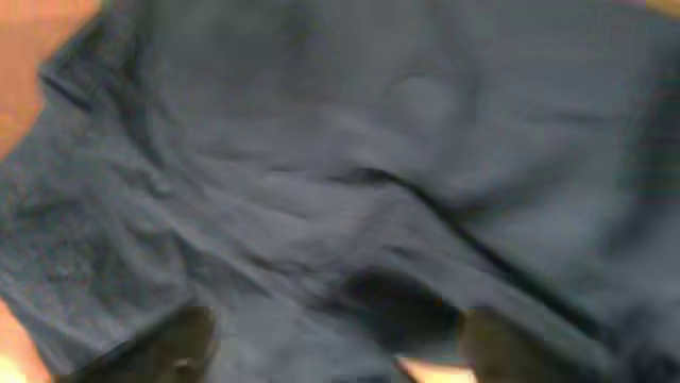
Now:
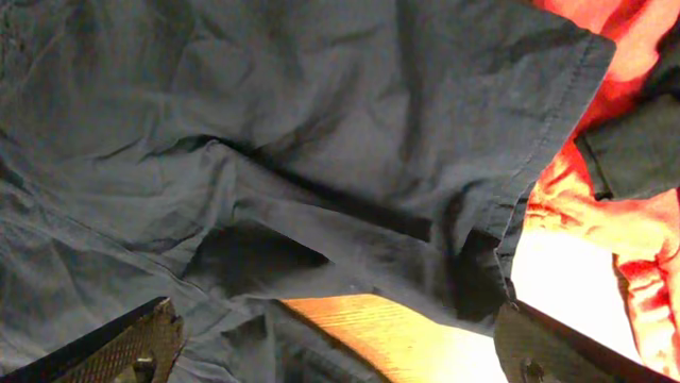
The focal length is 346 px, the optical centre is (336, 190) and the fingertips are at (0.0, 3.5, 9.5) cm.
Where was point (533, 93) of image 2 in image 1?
out of view
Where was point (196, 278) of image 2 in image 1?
[324, 315]
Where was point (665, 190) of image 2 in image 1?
out of view
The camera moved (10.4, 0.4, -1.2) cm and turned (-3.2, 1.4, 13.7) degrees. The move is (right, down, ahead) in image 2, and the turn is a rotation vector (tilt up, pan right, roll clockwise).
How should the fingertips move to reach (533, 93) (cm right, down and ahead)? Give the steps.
In image 1: out of view, so can't triangulate
Depth ≈ 19.2 cm
Right of the camera ≈ 11.1 cm
Down from the camera ≈ -5.5 cm
From the fingertips = (right, down, depth) - fingertips = (11.1, -5.5, 19.2) - (0.0, 3.5, 9.5) = (11.1, -9.0, 9.7) cm
Between the fingers? no
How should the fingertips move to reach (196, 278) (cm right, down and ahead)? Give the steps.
In image 1: (324, 315)
Lens distortion: small
Corrected for the turn = (324, 315) rotated by (3.2, -1.4, -13.7) degrees = (343, 294)
Disparity in x = 343 - 196 = 147 px
Pixels from centre = 343 - 336 = 7 px
Depth = (focal length · move right - pixels from centre · move ahead) / disparity = (346 · 10.4 - 7 · (-1.2)) / 147 = (3598.4 - (-8.4)) / 147 = 3606.8 / 147 = 24.5 cm
Right of the camera ≈ -10.1 cm
Down from the camera ≈ 6.3 cm
From the fingertips = (right, down, depth) - fingertips = (-10.1, 6.3, 24.5) - (0.0, 3.5, 9.5) = (-10.1, 2.8, 15.0) cm
Between the fingers? no
